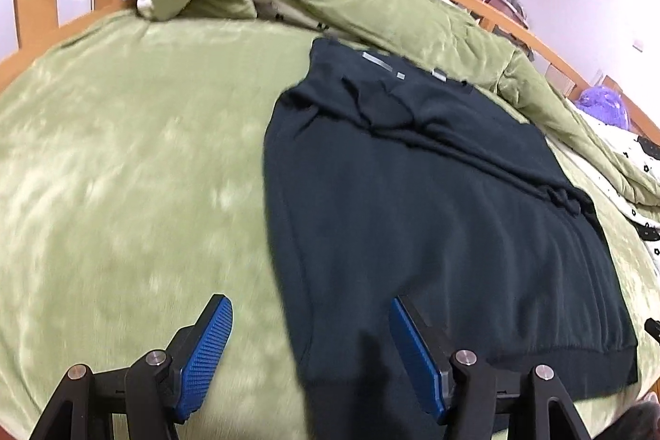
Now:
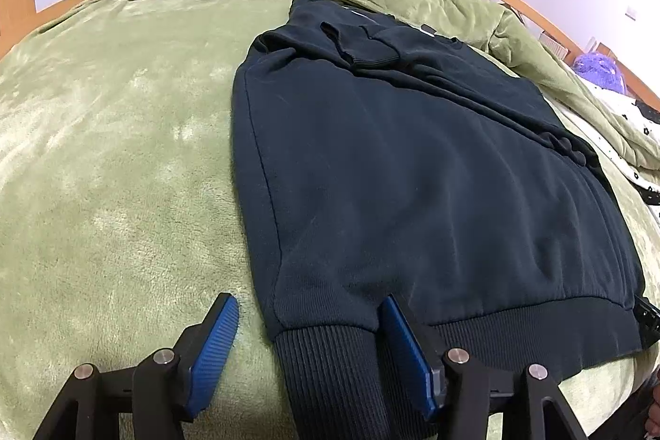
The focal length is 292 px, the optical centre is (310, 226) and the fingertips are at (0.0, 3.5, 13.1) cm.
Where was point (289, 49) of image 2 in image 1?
[313, 108]
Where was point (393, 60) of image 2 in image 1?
[407, 122]
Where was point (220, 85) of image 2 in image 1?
[251, 147]
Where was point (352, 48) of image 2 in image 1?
[370, 107]
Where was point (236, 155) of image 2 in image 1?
[271, 230]
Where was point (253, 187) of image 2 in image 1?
[288, 263]
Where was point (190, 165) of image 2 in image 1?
[232, 237]
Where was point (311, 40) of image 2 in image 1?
[333, 99]
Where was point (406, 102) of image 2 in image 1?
[417, 166]
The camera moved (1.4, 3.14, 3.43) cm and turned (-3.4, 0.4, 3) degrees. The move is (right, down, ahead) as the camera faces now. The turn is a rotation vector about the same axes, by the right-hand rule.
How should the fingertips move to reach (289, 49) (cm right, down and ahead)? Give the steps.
Match in image 1: (313, 108)
Lens distortion: too large to triangulate
Depth ≈ 23.7 cm
Right of the camera ≈ -2.0 cm
Down from the camera ≈ -16.5 cm
Offset = (right, down, depth) - fingertips = (-2.0, -16.5, 23.7) - (0.0, 3.5, 13.1) = (-2.0, -20.0, 10.6) cm
Between the fingers? no
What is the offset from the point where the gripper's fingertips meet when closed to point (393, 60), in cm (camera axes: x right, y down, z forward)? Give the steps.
Match in image 1: (407, 122)
Lens distortion: too large to triangulate
Depth ≈ 25.3 cm
Right of the camera ≈ 8.4 cm
Down from the camera ≈ -16.8 cm
Offset = (right, down, depth) - fingertips = (8.4, -16.8, 25.3) - (0.0, 3.5, 13.1) = (8.4, -20.3, 12.2) cm
Between the fingers? no
